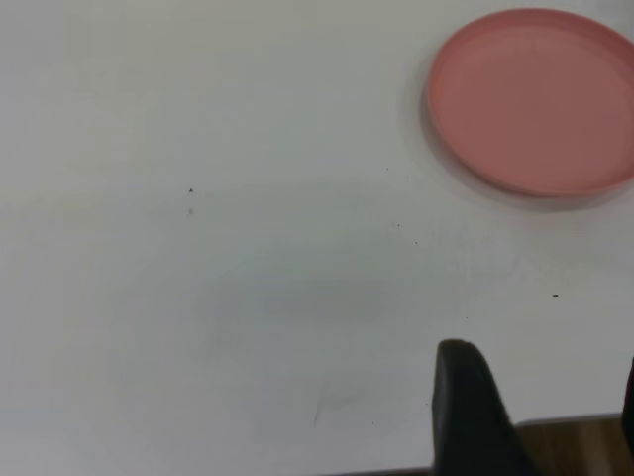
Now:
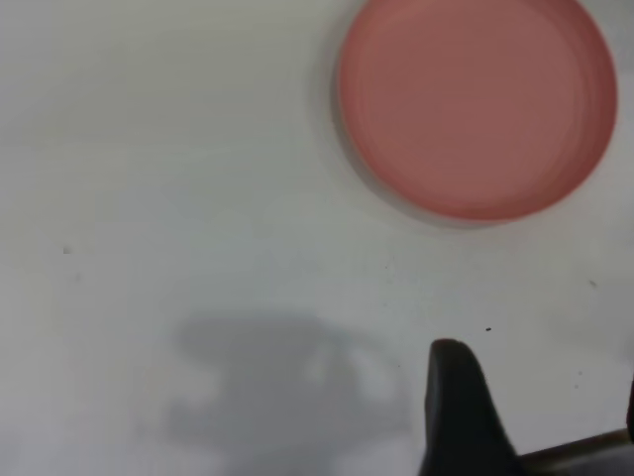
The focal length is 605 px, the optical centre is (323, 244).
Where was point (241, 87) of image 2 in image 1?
[337, 96]
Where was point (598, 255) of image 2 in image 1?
out of view
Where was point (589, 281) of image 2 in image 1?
out of view
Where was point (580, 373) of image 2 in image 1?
out of view
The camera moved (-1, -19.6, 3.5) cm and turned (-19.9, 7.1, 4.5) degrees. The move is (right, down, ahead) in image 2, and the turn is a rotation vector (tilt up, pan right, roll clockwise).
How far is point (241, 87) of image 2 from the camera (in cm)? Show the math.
Same point in image 1: (337, 96)
Lens distortion: small
With the camera's turn undone = (337, 96) rotated by (19.9, -7.1, -4.5) degrees = (234, -158)
Shift in y = -158 - 87 = -245 px
Pixels from centre = -158 - 244 = -402 px
Depth = (focal length · move down - pixels from centre · move ahead) / shift = (605 · (-19.6) - (-402) · 3.5) / (-245) = (-11858 - (-1407)) / (-245) = -10451 / (-245) = 42.7 cm
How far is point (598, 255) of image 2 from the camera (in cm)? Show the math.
Same point in image 1: out of view, so can't triangulate
Depth ≈ 43.0 cm
